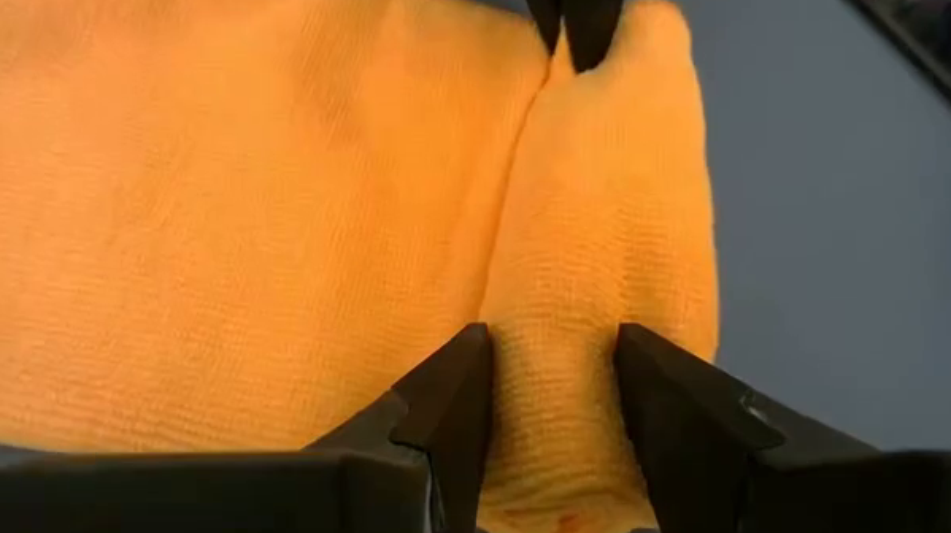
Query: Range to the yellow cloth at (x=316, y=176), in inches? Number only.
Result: 5.6
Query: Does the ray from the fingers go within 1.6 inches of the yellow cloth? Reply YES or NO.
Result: NO
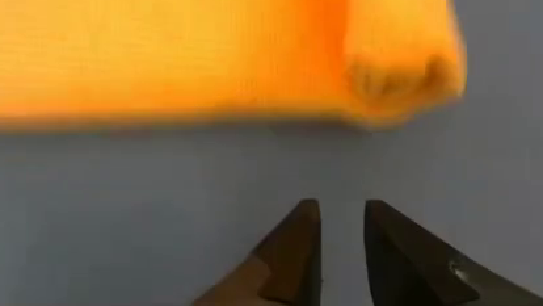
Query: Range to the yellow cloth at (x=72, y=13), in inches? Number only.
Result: 4.9
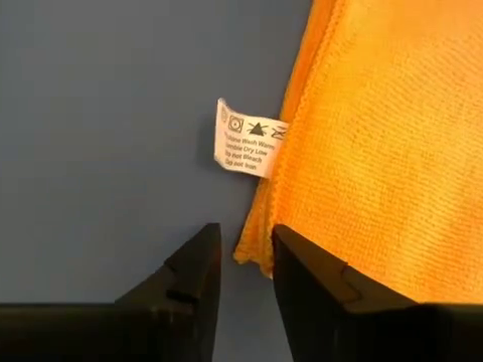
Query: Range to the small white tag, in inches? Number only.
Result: 4.7
